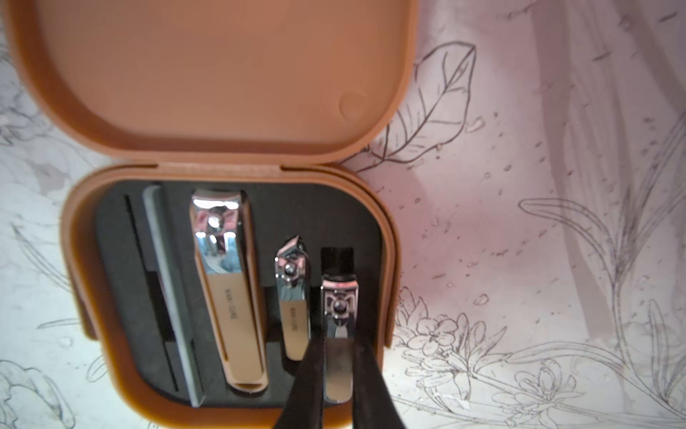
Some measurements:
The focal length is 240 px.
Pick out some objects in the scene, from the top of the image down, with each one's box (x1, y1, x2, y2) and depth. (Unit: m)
orange plastic case: [3, 0, 417, 428]; 0.073 m
metal nail file: [142, 185, 205, 407]; 0.086 m
metal nail file: [192, 191, 266, 386]; 0.075 m
metal nail file: [275, 236, 310, 361]; 0.084 m
metal nail file: [321, 275, 359, 403]; 0.082 m

